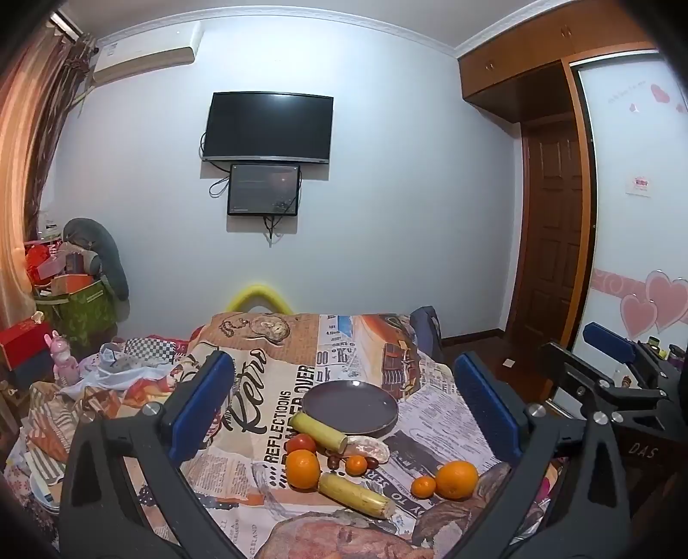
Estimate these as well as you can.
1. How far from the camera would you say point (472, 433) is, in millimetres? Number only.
411
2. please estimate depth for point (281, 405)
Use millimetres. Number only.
494
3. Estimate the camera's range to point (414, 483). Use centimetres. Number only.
29.4
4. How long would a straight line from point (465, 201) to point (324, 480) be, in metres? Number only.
1.983
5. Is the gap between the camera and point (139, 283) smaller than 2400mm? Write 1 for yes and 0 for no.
1
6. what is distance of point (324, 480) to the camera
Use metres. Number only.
0.288
